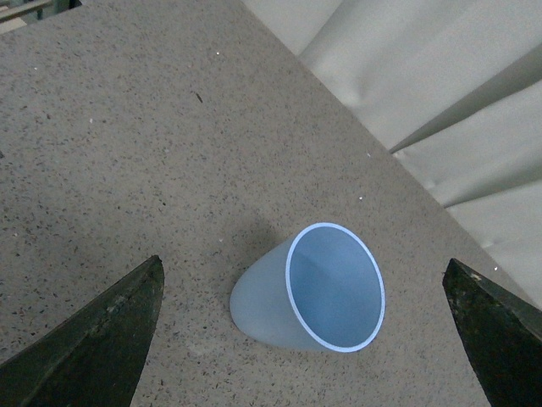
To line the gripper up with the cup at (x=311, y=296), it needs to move 2.2 cm to the right.
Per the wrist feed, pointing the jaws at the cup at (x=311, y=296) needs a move down.
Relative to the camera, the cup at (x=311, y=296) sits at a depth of 26.9 cm.
